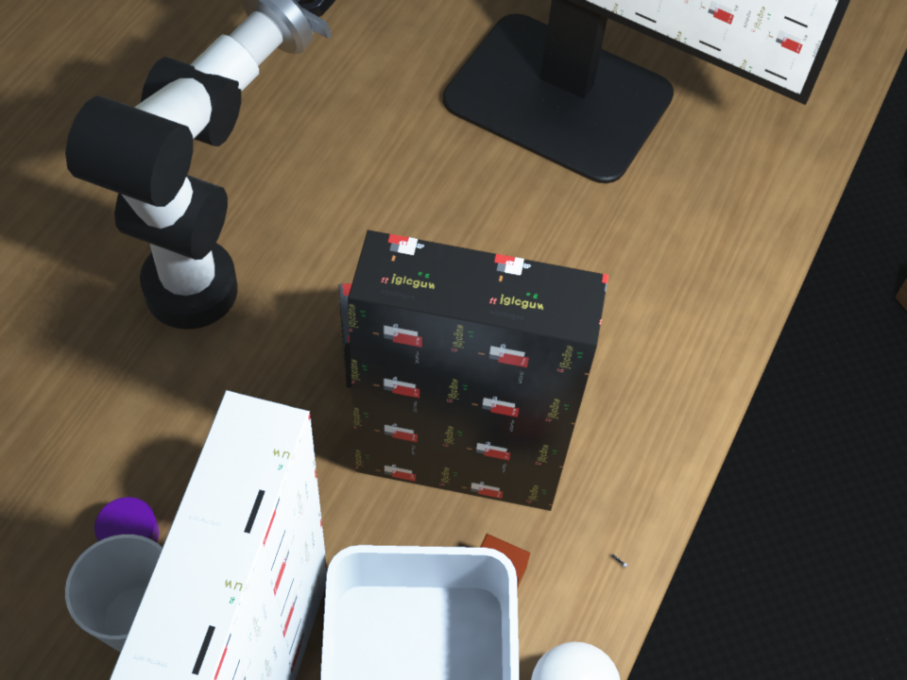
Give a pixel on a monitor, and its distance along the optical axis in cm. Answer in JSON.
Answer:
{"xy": [619, 94], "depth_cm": 140.2}

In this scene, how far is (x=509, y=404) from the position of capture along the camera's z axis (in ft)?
3.274

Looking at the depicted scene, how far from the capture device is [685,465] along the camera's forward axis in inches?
46.58

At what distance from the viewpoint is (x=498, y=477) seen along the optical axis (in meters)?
1.114

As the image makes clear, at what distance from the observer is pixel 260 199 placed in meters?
1.318

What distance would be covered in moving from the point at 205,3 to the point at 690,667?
4.123ft

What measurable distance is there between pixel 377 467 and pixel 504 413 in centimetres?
18.1

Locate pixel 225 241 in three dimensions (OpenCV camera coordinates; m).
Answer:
(-0.232, -0.100, 1.289)

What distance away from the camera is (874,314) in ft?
7.823

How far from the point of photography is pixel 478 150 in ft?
4.478

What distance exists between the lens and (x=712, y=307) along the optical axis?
1275mm

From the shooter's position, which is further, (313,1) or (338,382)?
(313,1)

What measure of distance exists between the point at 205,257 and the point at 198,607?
488 mm

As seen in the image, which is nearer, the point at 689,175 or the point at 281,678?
the point at 281,678

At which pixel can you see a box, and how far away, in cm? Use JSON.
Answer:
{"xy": [469, 366], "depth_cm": 96.0}

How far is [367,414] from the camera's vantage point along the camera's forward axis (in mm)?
1059

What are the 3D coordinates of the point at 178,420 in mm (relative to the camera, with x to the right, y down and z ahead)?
(-257, 75, 1183)

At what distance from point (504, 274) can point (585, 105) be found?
1.708ft

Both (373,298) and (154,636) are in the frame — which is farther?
(373,298)
